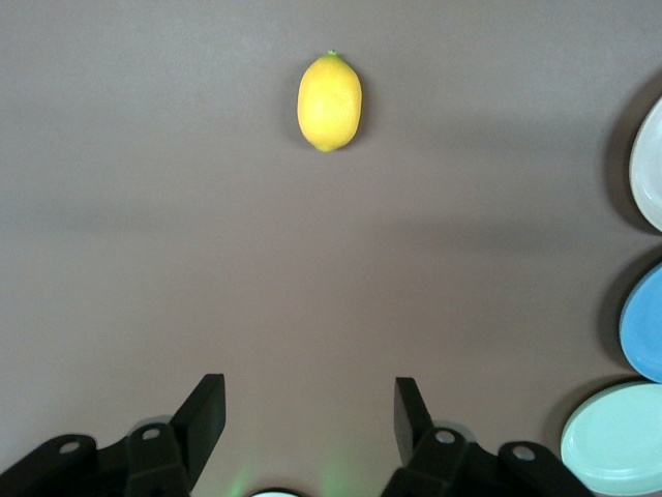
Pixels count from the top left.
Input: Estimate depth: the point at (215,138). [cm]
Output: Somewhere near 43.9 cm.
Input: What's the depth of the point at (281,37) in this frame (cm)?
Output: Close to 40.0 cm.
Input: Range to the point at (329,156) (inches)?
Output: It's 17.4 in away.
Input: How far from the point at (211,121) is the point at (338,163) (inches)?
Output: ~5.7 in
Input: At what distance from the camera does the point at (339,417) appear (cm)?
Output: The point at (339,417) sits about 57.9 cm away.
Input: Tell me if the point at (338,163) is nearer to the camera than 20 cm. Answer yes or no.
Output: no
